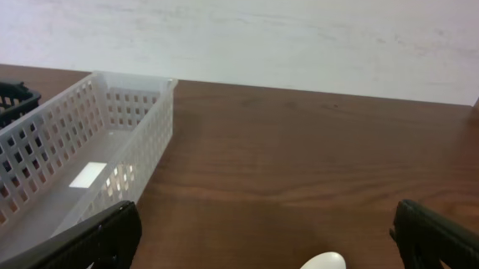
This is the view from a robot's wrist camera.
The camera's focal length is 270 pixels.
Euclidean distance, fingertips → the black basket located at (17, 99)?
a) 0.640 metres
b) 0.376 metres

b

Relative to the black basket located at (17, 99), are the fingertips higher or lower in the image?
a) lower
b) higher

a

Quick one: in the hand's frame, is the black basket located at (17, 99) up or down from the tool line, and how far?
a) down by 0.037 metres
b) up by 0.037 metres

a

